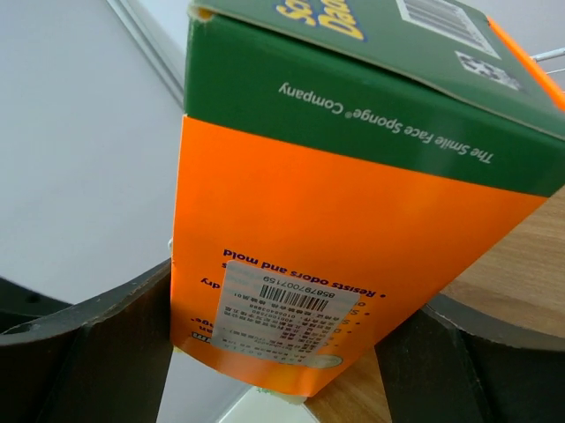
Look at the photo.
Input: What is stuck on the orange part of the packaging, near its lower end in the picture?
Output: a white barcode label
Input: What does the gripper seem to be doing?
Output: holding a package
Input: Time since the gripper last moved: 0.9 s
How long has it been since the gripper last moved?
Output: 0.9 s
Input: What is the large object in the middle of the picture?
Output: a boxed sponge product
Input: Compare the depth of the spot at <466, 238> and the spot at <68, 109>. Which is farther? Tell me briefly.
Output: The spot at <68, 109>, I'd say.
